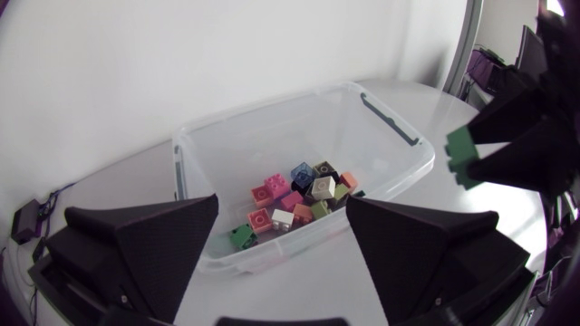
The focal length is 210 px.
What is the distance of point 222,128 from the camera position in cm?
25.1

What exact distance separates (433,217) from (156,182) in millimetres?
477

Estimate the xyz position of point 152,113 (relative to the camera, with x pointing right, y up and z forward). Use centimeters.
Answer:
(-31.6, 8.4, 42.9)

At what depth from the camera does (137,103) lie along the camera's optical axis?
0.39 meters

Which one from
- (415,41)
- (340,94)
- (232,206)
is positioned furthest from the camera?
(415,41)

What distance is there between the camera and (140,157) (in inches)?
17.62

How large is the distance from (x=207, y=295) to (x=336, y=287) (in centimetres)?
19.6

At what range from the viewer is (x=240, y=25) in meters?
0.40

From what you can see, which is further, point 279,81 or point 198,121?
point 279,81

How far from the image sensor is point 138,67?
13.51 inches

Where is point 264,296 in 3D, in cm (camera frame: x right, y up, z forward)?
(-2.5, -21.8, 24.3)

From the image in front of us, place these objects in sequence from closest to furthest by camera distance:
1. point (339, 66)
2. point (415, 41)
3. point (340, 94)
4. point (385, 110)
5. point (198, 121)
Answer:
point (198, 121) < point (385, 110) < point (340, 94) < point (339, 66) < point (415, 41)

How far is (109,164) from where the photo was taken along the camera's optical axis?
42.9 cm

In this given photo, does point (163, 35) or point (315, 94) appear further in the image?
point (163, 35)

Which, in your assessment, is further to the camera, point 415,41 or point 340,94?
point 415,41

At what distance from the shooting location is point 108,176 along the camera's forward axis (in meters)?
0.40

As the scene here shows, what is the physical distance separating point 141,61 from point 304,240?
17.81 inches

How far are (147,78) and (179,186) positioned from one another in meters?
0.33

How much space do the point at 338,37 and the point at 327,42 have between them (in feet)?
0.14

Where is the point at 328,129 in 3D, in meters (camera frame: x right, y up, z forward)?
(0.081, 0.031, 0.347)

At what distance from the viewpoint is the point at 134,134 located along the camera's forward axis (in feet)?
1.42

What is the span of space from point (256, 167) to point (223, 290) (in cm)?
20.4

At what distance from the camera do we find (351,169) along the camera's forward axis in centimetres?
37.1
